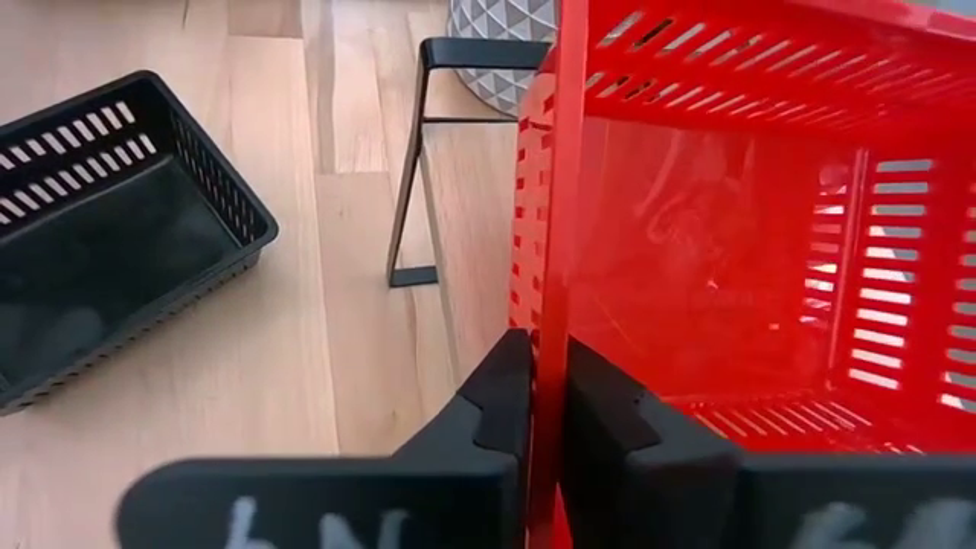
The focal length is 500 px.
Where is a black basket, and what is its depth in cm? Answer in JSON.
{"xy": [138, 223], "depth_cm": 27.5}
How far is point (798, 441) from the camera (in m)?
0.18
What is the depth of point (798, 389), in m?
0.21
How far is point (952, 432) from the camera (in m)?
0.18
